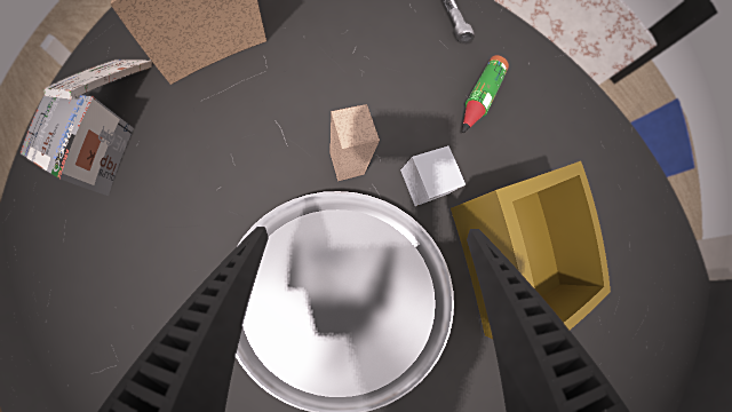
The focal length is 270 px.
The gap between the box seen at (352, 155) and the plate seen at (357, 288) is 0.009 m.
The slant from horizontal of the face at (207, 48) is 90°.
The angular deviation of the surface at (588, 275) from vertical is 0°.
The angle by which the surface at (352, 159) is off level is 90°.
